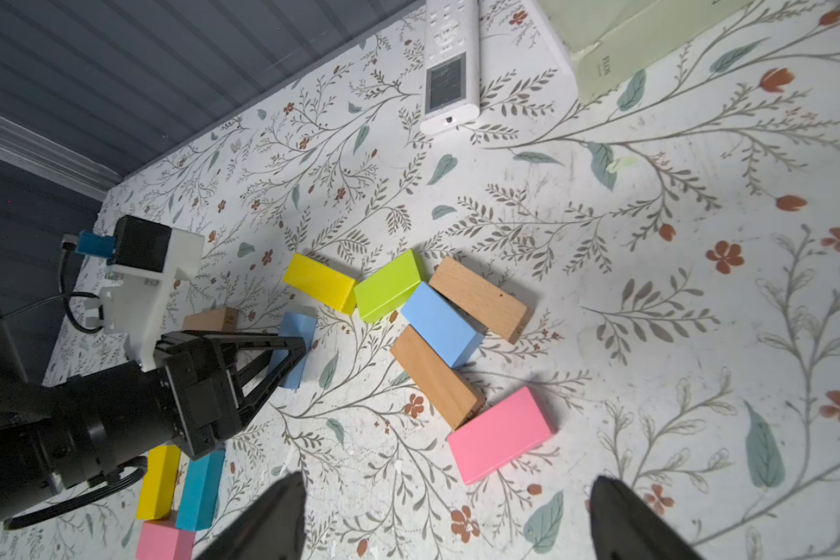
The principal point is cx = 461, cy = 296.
> The camera defines the axes x right, y up, z backward. What's the position of the remote control relative to it in cm?
[0.0, 24.9, -34.3]
